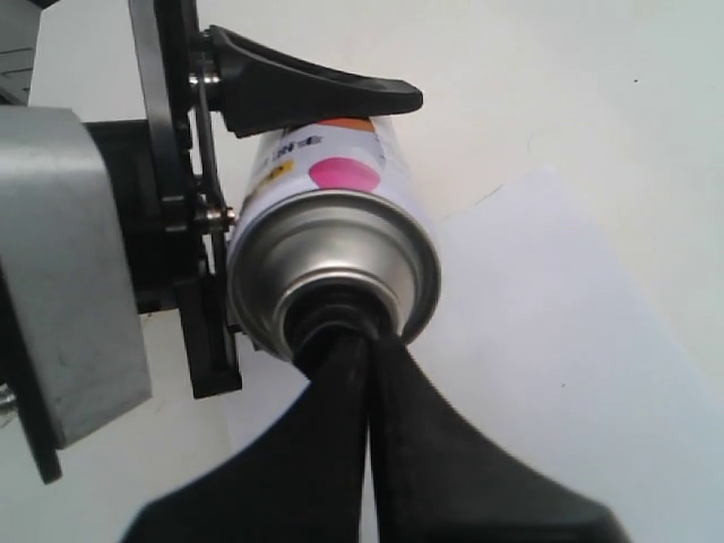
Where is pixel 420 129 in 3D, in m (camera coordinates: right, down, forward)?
(0.040, -0.081, 0.377)

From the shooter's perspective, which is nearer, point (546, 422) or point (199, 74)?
point (199, 74)

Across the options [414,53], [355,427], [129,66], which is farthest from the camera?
[129,66]

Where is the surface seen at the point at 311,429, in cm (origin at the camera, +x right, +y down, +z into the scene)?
(-0.7, 2.5, 7.8)

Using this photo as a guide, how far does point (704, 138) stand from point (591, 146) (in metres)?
0.06

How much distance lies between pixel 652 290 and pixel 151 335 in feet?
0.98

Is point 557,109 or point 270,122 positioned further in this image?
point 557,109

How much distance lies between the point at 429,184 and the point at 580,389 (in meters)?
0.15

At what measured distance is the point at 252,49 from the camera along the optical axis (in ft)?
0.58

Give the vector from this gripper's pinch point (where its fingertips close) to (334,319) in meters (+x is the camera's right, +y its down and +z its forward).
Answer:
(-0.008, -0.018, 0.007)

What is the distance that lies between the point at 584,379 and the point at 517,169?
13.0cm

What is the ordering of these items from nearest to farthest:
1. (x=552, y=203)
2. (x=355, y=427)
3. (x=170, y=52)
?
(x=355, y=427) < (x=170, y=52) < (x=552, y=203)

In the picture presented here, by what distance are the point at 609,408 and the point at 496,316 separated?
6.7cm

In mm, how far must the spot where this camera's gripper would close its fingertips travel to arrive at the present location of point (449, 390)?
166

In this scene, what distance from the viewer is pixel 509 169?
1.090ft

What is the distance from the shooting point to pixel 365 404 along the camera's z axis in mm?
95

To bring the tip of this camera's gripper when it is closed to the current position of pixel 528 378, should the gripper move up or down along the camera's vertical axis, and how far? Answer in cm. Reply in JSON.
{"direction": "down", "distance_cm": 2.7}

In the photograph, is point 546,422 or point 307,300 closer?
point 307,300

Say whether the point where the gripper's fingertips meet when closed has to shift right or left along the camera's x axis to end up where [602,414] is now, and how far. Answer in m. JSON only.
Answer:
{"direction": "right", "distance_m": 0.104}

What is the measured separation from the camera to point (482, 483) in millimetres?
63

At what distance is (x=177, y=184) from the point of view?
6.36 inches

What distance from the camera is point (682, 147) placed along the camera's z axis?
297 mm

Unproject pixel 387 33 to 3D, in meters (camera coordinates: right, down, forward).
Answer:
(0.021, -0.173, 0.446)

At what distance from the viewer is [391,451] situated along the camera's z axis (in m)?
0.07

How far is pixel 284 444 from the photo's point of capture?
0.07 metres

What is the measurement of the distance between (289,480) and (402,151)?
0.33m

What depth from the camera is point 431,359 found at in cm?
28.8
